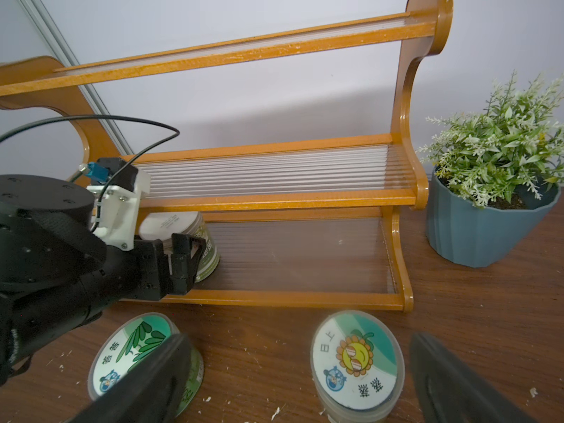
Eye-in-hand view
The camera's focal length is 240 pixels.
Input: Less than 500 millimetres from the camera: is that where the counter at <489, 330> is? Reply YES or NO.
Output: YES
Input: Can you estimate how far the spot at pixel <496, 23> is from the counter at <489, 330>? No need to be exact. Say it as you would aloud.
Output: Four hundred twenty-four millimetres
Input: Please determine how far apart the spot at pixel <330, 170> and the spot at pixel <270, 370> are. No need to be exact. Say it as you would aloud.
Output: Two hundred fifty-four millimetres
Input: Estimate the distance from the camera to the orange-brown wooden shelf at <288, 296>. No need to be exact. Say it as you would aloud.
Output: Three hundred forty-two millimetres
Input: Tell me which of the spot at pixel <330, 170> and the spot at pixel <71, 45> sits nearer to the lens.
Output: The spot at pixel <330, 170>
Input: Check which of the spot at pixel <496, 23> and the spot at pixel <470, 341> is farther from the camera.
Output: The spot at pixel <496, 23>
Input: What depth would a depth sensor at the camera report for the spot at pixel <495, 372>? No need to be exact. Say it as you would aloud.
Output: Two hundred fifty-eight millimetres
